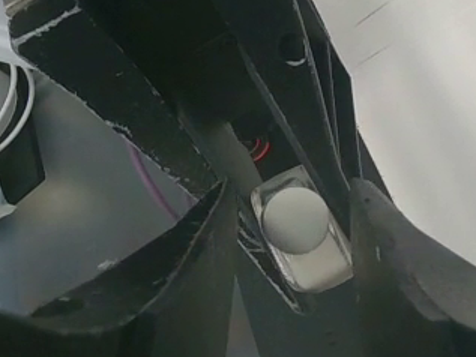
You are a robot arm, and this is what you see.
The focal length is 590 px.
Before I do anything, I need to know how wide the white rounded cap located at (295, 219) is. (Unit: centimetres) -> Something like 2.0 centimetres.
